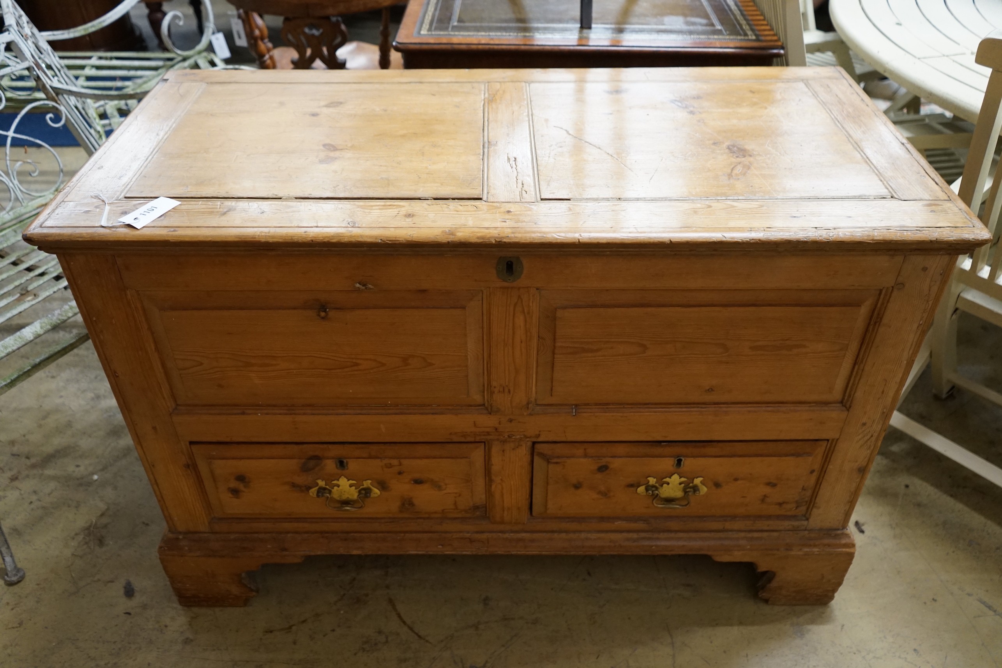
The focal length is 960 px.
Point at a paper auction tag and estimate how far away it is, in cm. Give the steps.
Position in the image: (148, 212)
Edges: (118, 221), (176, 200)
Span in the image = √((176 - 118)² + (221 - 200)²) = 62 px
True span ≈ 8.1 cm
Distance = focal length × true span / span in the image = 960 × 8.1 / 62 = 125.4 cm
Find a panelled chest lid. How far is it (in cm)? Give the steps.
Position in the image: (510, 165)
Edges: (89, 165), (938, 179)
Span in the image = √((938 - 89)² + (179 - 165)²) = 849 px
True span ≈ 121.5 cm
Distance = focal length × true span / span in the image = 960 × 121.5 / 849 = 137.4 cm
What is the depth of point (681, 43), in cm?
195.6
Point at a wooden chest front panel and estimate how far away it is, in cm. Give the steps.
Position in the image: (320, 347)
Edges: (157, 343), (482, 350)
Span in the image = √((482 - 157)² + (350 - 343)²) = 325 px
True span ≈ 45.9 cm
Distance = focal length × true span / span in the image = 960 × 45.9 / 325 = 135.6 cm
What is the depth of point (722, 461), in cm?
149.8
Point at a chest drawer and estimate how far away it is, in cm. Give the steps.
Position in the image: (341, 481)
Edges: (202, 479), (482, 481)
Span in the image = √((482 - 202)² + (481 - 479)²) = 280 px
True span ≈ 44.3 cm
Distance = focal length × true span / span in the image = 960 × 44.3 / 280 = 151.9 cm
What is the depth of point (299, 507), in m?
1.557
